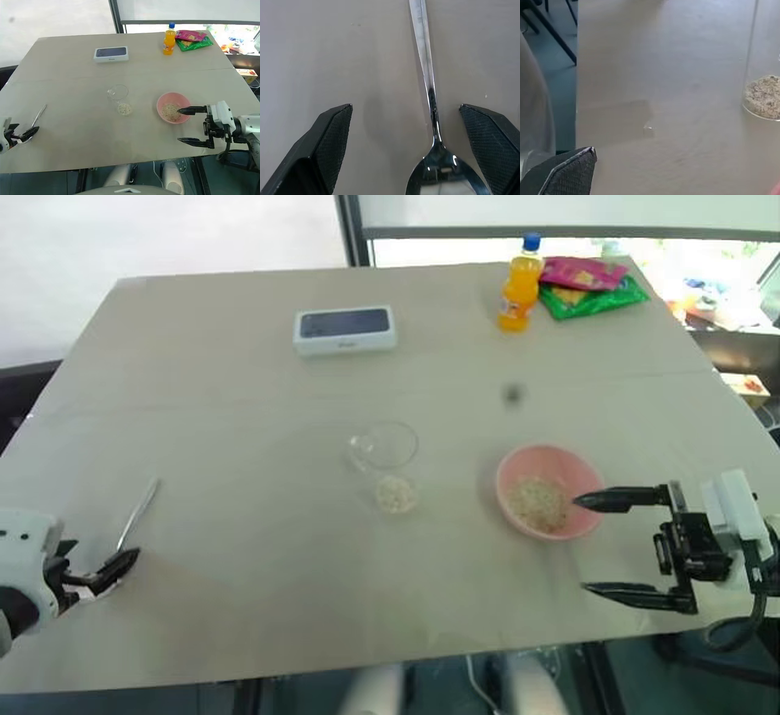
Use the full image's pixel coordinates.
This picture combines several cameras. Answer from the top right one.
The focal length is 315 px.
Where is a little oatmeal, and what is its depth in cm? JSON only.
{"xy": [771, 97], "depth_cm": 30.7}
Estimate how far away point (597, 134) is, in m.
0.302
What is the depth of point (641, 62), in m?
0.390
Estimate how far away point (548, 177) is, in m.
0.072
